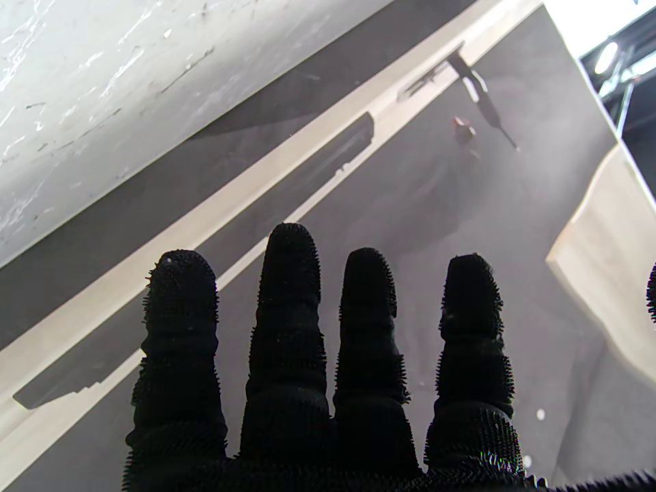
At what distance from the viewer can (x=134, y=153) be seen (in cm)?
43.7

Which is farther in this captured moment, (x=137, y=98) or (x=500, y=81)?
(x=500, y=81)

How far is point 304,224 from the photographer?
1.867 ft

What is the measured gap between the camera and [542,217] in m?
0.792

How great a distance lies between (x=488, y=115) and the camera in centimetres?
77.6

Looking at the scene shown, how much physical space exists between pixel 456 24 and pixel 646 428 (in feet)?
3.420

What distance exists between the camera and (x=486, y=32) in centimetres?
81.7

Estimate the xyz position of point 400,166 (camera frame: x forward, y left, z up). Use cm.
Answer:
(66.4, -13.2, 14.3)

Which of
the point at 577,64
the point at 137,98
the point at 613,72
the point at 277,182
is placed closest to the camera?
the point at 137,98

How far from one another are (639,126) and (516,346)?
333.8 cm

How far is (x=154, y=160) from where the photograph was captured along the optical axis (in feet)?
1.612

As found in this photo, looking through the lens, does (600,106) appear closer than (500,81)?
No

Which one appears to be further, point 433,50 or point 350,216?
point 433,50

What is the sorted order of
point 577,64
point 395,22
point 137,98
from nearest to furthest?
1. point 137,98
2. point 395,22
3. point 577,64

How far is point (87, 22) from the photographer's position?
24.2 cm

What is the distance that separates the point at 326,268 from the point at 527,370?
18.34 inches

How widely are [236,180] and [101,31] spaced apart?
0.288 m

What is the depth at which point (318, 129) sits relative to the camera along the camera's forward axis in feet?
2.006

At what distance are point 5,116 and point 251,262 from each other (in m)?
0.306

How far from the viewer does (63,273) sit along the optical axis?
42.9 cm

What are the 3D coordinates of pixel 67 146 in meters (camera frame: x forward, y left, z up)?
(0.336, 0.217, 0.083)

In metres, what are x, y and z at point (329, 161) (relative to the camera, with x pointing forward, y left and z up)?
(0.609, -0.005, 0.136)

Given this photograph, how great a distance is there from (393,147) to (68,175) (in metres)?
0.477
